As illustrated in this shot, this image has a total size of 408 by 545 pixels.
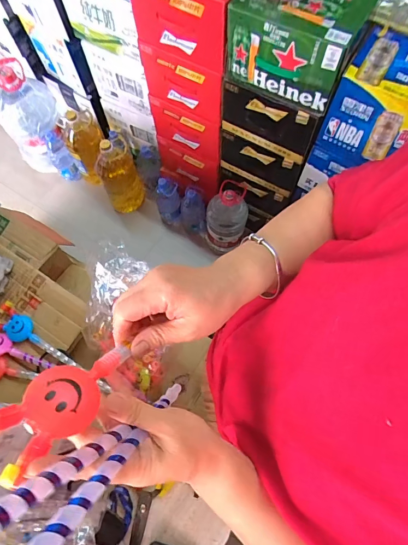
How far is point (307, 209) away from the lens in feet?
1.256

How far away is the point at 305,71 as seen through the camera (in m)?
0.798

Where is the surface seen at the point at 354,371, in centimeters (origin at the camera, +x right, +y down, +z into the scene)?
(10.5, 7.0, 23.8)

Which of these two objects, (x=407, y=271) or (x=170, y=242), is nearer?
(x=407, y=271)

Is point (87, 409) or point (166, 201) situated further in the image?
point (166, 201)

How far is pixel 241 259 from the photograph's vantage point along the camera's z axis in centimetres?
34.8

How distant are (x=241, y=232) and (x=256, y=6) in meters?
0.724

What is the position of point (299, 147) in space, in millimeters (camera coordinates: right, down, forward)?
(267, -345, 996)

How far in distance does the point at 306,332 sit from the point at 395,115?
0.722 metres

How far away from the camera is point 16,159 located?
184.7cm

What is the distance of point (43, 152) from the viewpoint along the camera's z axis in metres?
1.613

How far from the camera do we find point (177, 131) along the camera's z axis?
1231mm

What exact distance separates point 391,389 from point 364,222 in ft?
0.497

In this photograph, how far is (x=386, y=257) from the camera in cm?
24.1

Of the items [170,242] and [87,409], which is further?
[170,242]

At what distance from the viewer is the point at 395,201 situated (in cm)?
26.4

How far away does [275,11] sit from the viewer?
762 mm

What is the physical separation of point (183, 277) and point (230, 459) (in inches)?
6.51

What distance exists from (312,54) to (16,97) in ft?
4.148

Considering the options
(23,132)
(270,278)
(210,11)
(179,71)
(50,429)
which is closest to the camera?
(50,429)

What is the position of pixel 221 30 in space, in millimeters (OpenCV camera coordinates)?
(39, -555, 838)

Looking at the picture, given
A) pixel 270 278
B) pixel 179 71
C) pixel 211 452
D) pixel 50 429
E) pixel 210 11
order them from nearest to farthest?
1. pixel 50 429
2. pixel 211 452
3. pixel 270 278
4. pixel 210 11
5. pixel 179 71

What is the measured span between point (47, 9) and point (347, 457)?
5.147ft
